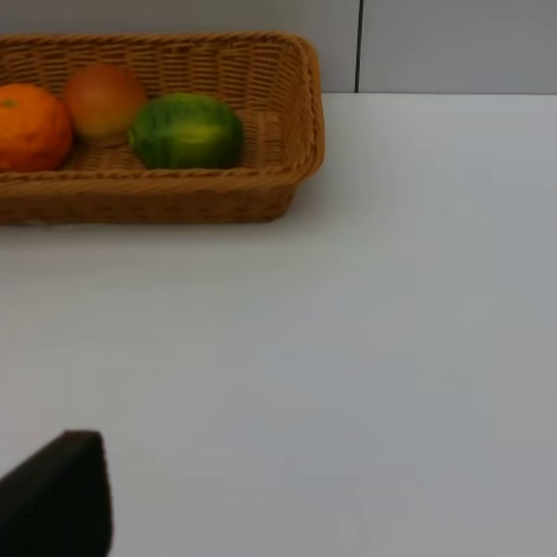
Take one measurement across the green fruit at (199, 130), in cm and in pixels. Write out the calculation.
True span ≈ 8.4 cm
Edges: (129, 130), (242, 130)
Span in pixels = 242 - 129 = 113 px
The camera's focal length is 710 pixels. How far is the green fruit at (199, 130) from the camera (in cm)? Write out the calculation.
Distance = focal length * true span / span in pixels = 710 * 8.4 / 113 = 52.8 cm
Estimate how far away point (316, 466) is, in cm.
40.5
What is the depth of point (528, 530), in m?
0.383
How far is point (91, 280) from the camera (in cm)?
50.1
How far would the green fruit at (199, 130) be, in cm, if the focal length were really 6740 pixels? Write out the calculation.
Distance = focal length * true span / span in pixels = 6740 * 8.4 / 113 = 501.0 cm
